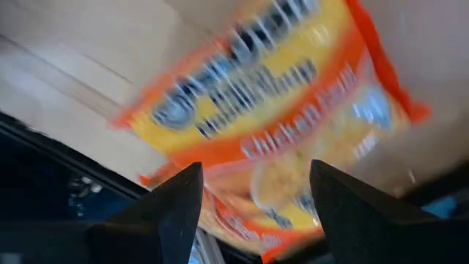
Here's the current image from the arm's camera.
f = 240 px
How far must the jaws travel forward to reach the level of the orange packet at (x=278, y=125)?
0.018 meters
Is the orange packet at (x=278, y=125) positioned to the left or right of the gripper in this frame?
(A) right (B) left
(A) right
